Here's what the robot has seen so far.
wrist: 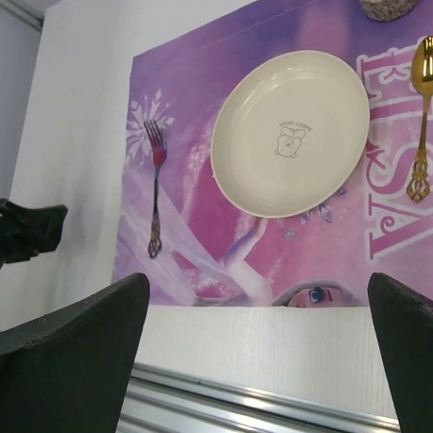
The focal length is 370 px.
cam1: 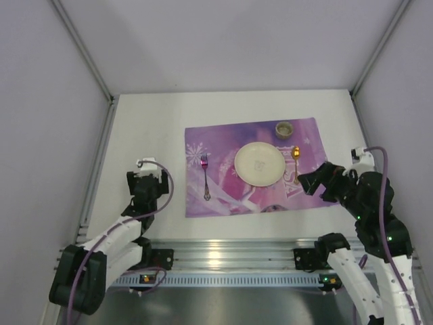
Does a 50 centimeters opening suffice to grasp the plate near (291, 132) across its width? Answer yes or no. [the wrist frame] yes
